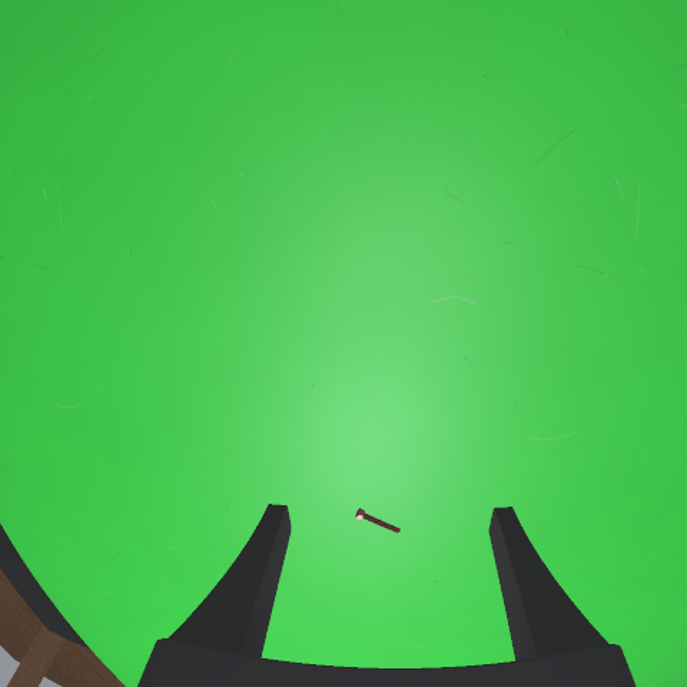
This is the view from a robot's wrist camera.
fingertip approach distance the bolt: 3 cm.
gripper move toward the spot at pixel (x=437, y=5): 2 cm to the right / 18 cm up / 4 cm forward.
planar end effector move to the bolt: 1 cm to the left / 3 cm down.
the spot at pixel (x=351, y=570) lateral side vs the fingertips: Left.
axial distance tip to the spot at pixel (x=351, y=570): 4 cm.
